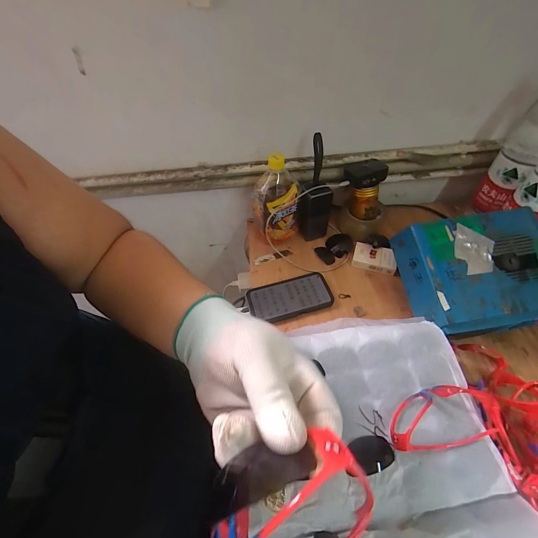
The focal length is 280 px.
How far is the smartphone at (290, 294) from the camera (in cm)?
55.0
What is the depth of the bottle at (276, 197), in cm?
59.2
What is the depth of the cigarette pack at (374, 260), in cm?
60.2
